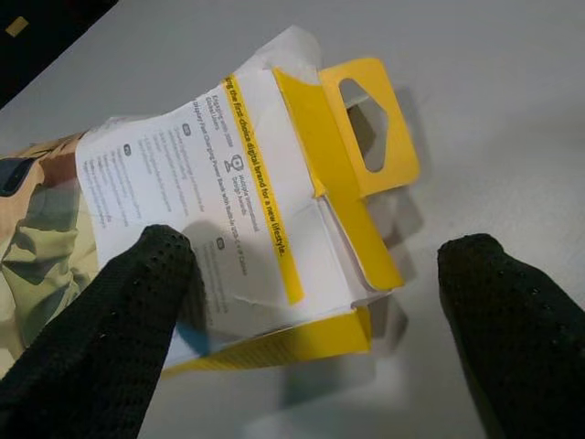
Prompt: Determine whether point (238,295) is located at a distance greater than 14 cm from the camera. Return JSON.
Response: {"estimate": false}

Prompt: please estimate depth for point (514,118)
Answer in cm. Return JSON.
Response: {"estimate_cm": 12}

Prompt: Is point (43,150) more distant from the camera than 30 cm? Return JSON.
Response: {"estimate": false}

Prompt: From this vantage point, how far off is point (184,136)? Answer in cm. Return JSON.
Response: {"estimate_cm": 11}

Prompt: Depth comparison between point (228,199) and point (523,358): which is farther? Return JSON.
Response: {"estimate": "point (228,199)"}

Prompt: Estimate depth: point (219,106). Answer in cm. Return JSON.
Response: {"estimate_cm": 11}

